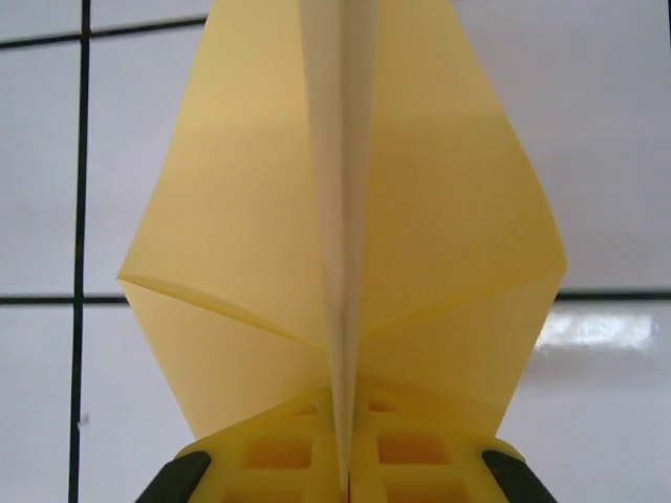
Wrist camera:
* **the paper at x=299, y=133 left/right of gripper:** Left.
